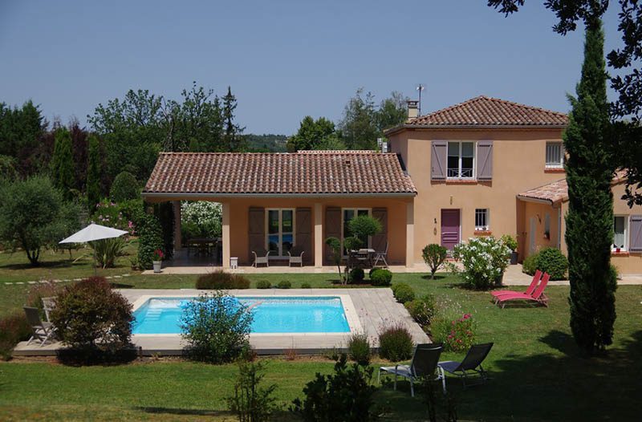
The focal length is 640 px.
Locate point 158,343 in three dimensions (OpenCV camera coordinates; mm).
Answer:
(-3232, 2642, 12734)

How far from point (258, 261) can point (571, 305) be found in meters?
13.6

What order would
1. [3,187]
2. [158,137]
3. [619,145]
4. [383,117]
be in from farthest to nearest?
[383,117] → [158,137] → [3,187] → [619,145]

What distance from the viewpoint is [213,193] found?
76.3 feet

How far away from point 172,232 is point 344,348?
15.5 meters

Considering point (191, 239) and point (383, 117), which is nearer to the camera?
point (191, 239)

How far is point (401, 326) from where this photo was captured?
13562 mm

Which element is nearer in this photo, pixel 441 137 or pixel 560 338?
pixel 560 338

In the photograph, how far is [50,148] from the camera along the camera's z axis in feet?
159

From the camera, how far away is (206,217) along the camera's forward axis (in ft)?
100

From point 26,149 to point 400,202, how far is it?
38321 millimetres

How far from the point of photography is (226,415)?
7.64 metres

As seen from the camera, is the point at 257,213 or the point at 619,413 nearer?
the point at 619,413

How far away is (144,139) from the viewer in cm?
5059

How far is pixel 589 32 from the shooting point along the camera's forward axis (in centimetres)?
1234

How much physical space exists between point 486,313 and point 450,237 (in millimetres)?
9728

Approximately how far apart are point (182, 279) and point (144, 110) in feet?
128

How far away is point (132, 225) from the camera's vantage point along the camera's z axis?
32188 mm

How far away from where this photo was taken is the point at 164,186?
2370 centimetres

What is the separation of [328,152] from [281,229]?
629cm

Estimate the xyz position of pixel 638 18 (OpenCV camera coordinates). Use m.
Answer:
(4.05, -2.46, 8.18)

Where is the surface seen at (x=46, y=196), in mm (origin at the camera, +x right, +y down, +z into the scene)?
(-10236, -523, 23844)

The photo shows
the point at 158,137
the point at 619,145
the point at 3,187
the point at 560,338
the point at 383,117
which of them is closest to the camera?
the point at 619,145
